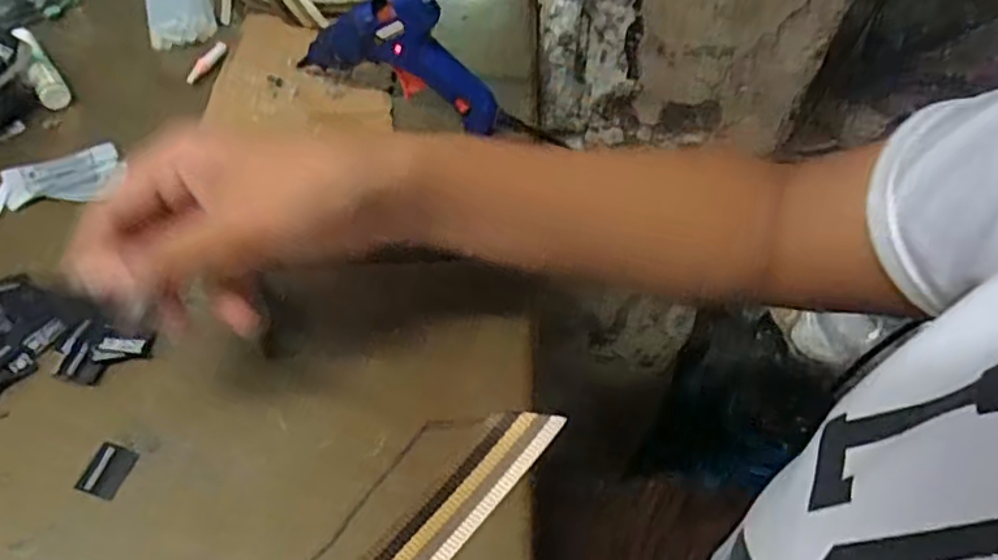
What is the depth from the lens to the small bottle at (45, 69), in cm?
51.5
